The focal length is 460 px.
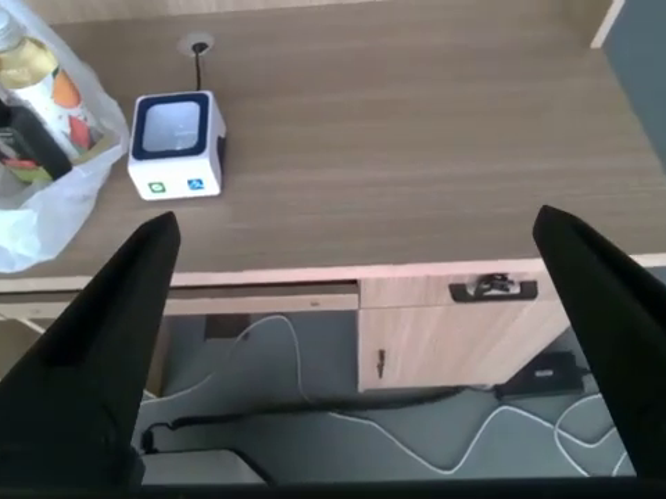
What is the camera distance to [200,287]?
55.7 centimetres

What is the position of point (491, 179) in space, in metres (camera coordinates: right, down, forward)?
(0.182, -0.081, 0.525)

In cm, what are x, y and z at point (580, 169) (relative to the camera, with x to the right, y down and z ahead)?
(28.5, -9.2, 52.7)

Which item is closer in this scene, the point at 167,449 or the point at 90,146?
the point at 90,146

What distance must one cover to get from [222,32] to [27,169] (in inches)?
14.03

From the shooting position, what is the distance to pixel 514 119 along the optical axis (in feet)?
1.884

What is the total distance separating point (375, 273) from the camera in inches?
18.94

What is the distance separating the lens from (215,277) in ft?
1.589

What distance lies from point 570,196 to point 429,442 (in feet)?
2.370

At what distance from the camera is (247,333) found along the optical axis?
1183 millimetres

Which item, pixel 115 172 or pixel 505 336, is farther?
pixel 505 336

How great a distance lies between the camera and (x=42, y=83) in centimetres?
47.4

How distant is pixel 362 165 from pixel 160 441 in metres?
0.864

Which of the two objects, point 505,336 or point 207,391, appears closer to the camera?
point 505,336

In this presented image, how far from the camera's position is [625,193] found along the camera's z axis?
1.668ft

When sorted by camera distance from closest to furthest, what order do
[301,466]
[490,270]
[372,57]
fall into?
[490,270]
[372,57]
[301,466]

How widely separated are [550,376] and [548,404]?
0.239 ft

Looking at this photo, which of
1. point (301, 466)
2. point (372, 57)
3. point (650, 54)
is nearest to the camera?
point (372, 57)

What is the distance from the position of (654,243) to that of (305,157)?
389 mm

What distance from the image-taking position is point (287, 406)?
1.078 m

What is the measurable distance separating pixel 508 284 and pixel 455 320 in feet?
0.469

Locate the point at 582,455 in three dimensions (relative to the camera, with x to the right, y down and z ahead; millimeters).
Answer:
(569, 472, 1049)

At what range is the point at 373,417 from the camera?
1061 mm
